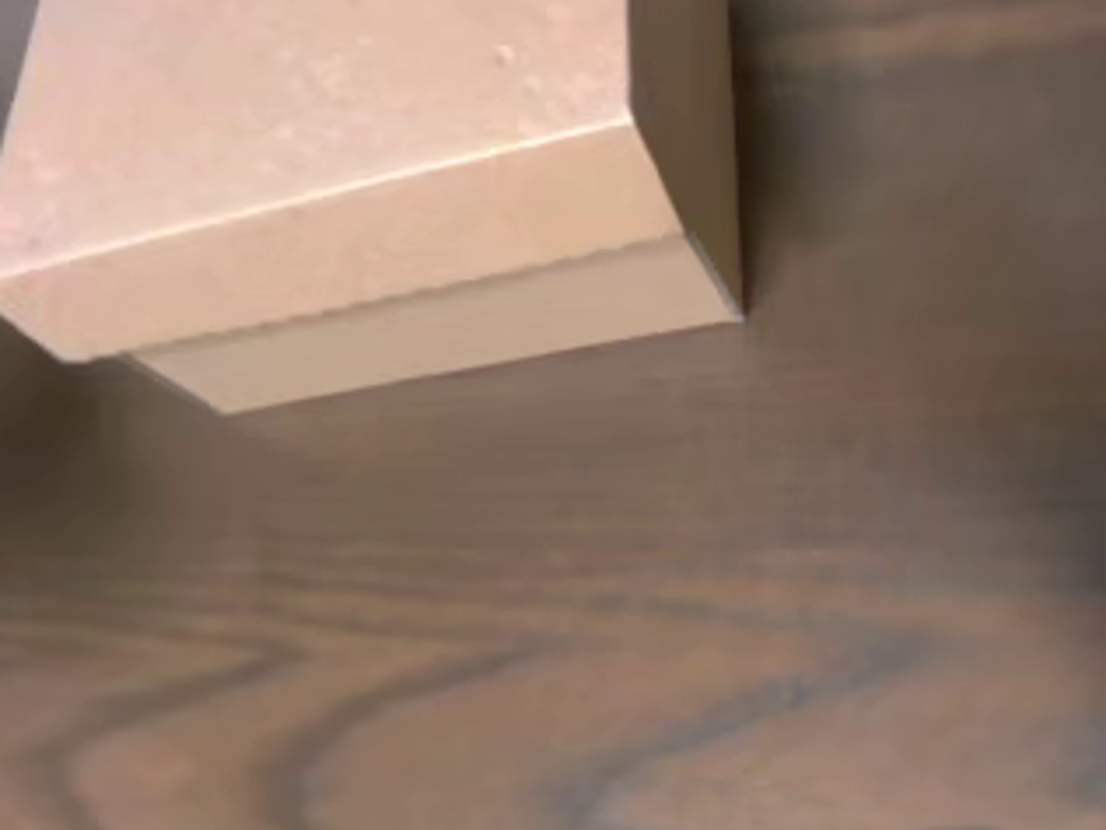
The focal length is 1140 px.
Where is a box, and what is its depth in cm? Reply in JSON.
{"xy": [365, 169], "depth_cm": 27.0}
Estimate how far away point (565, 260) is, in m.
0.300
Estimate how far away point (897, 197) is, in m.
0.338
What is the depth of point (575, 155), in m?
0.257
